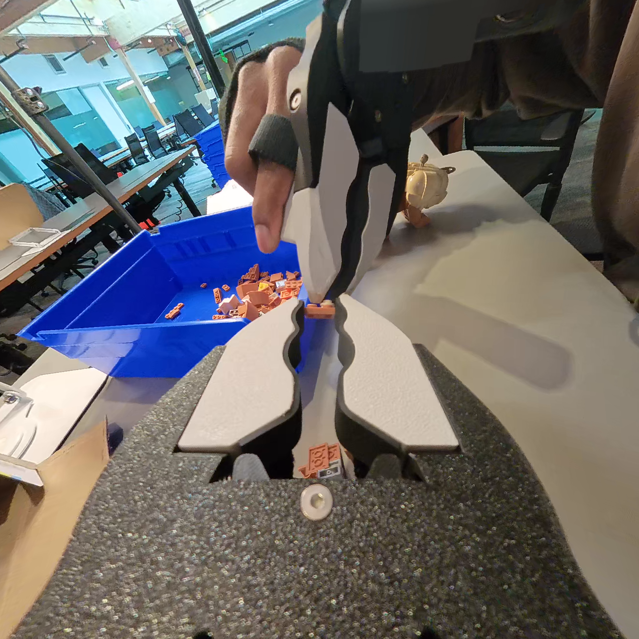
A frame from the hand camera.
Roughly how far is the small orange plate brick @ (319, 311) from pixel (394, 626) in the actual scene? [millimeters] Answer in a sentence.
The straight-line distance between the small orange plate brick @ (319, 311) and pixel (394, 626) is 118 millimeters.
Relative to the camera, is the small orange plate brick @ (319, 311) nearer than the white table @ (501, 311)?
Yes.
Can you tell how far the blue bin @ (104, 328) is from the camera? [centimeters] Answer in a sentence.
The blue bin @ (104, 328) has a depth from the camera of 23.5 centimeters.
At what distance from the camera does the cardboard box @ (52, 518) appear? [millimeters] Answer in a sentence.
The cardboard box @ (52, 518) appears at a camera distance of 231 millimeters.
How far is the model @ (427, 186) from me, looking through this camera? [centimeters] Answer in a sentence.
From the lens, the model @ (427, 186) is about 33.0 centimeters away.
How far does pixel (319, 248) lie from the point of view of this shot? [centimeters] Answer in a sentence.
The distance between the lens and pixel (319, 248) is 13.4 centimeters.
